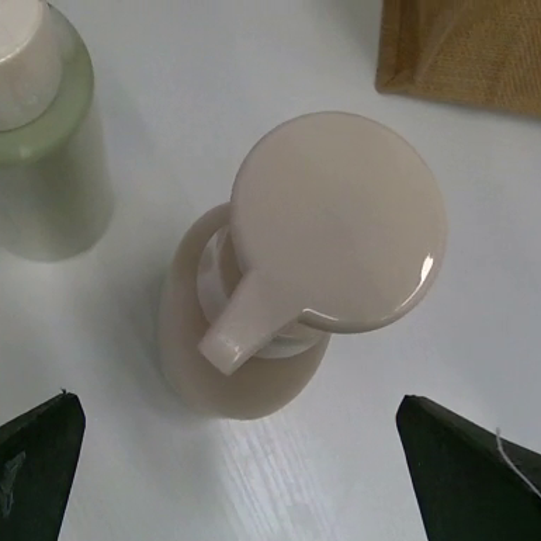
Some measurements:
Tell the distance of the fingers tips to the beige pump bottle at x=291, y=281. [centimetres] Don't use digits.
five centimetres
